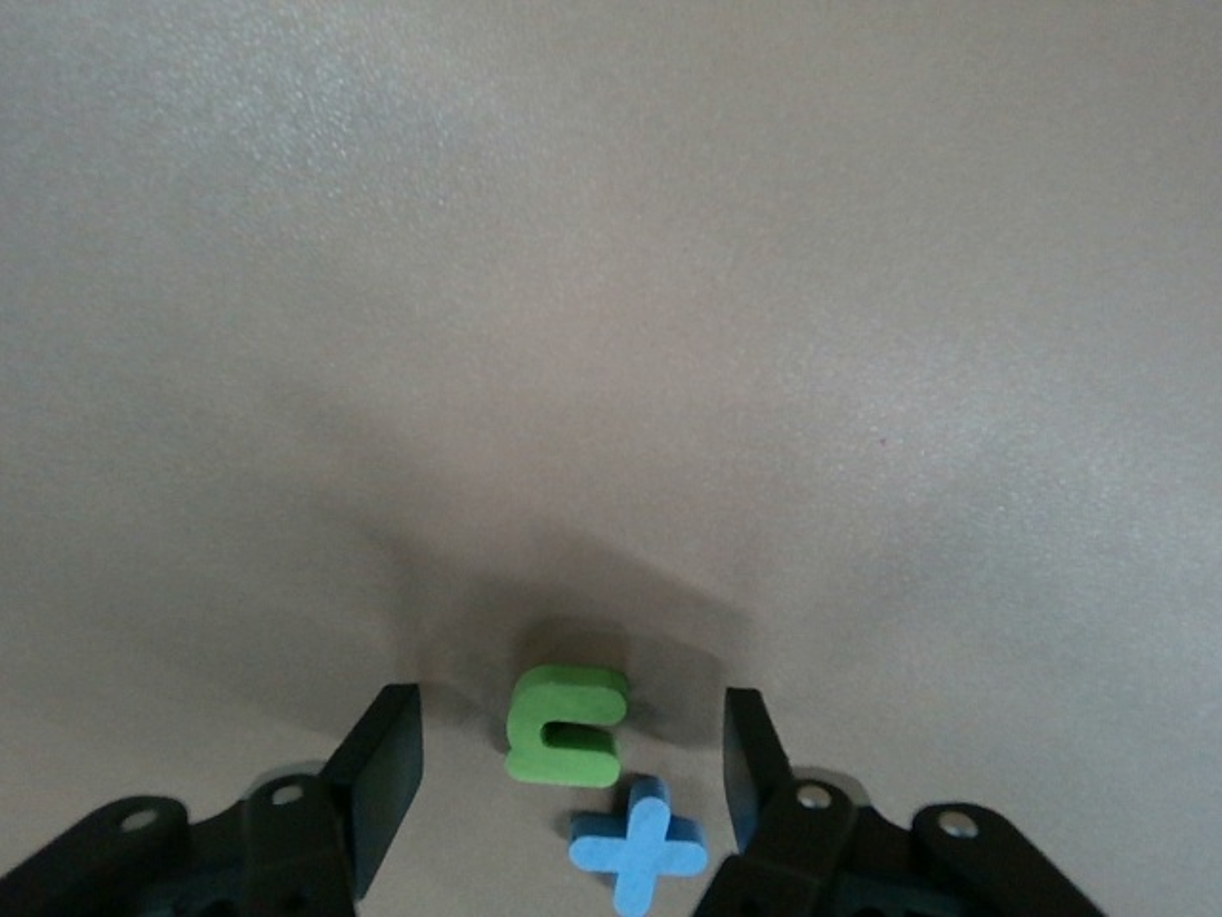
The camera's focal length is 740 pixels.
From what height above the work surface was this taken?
14.5 cm.
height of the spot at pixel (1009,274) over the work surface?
0.0 cm.
